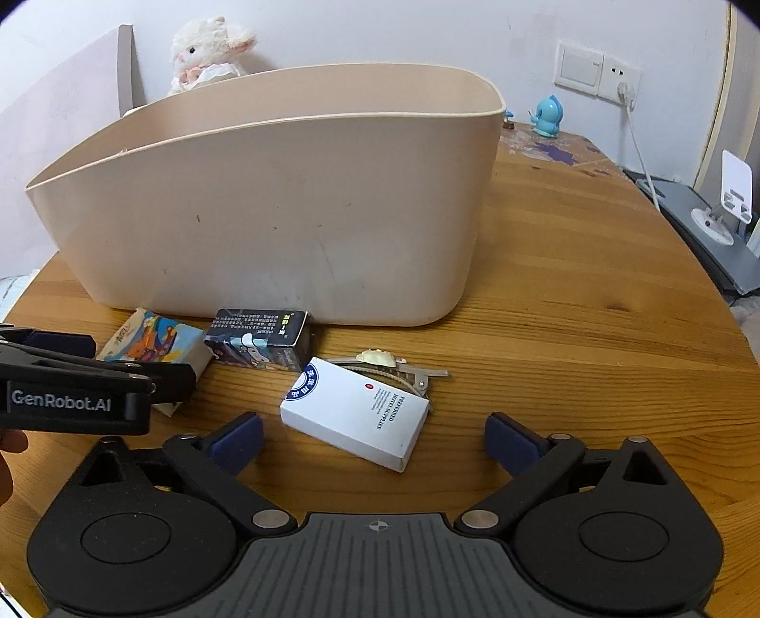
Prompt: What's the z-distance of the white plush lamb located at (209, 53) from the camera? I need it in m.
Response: About 0.365 m.

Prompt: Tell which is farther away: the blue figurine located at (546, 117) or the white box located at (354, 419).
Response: The blue figurine.

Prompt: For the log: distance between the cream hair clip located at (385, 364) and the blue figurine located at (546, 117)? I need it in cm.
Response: About 51.8 cm.

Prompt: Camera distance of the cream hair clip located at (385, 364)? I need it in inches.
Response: About 6.4 in.

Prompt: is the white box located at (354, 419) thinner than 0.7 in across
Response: No.

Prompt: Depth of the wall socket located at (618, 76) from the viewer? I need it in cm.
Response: About 39.0 cm.

